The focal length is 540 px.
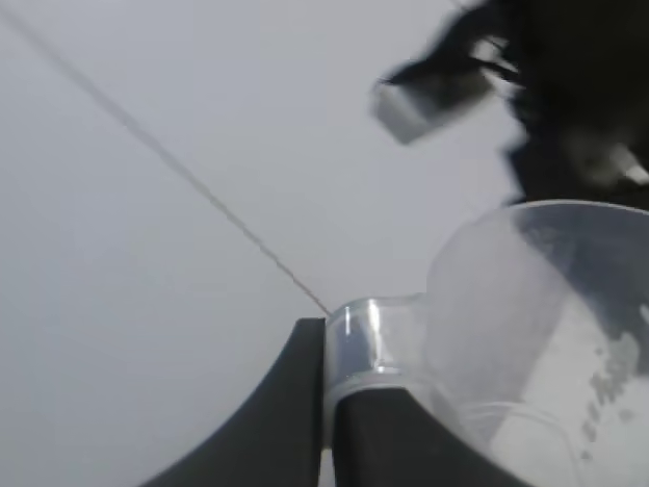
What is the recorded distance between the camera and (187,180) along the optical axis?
18.60 inches

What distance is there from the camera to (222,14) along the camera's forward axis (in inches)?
21.28

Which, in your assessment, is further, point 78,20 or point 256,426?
point 78,20

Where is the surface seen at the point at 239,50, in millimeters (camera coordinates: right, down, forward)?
(-84, -191, 531)

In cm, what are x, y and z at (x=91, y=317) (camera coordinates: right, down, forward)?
(-17.5, 5.6, 41.0)

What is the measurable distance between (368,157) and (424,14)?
215 millimetres

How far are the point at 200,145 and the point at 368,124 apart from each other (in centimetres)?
17.5

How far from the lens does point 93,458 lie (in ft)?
1.248

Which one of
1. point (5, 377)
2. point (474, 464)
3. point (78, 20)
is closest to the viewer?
point (474, 464)

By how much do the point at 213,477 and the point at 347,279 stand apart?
0.427 m

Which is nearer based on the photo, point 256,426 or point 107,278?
point 256,426

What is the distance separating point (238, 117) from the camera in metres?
0.506

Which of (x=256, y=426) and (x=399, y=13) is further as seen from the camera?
(x=399, y=13)

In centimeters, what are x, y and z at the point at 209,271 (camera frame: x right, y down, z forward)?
(-9.6, 2.3, 45.2)

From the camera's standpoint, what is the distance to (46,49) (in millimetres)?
471

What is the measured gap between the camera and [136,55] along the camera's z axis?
1.619 feet

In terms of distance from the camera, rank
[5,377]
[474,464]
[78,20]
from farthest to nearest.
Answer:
[78,20]
[5,377]
[474,464]

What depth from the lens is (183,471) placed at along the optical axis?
66 millimetres

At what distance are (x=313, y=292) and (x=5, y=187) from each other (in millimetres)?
257

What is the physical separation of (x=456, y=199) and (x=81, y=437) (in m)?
0.395

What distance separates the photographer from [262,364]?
0.439 m

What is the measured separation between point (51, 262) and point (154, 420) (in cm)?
14.2

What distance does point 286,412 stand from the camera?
82 millimetres
